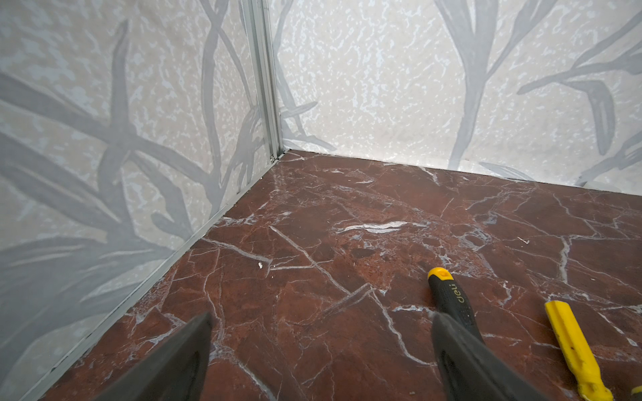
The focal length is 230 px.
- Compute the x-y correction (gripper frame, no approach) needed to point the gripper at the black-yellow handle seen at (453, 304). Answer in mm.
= right 117, then down 76
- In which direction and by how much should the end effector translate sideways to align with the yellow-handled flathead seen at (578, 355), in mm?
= right 196
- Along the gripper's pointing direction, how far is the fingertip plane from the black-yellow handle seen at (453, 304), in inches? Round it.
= 3
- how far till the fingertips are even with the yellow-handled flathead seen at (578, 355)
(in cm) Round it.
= 4
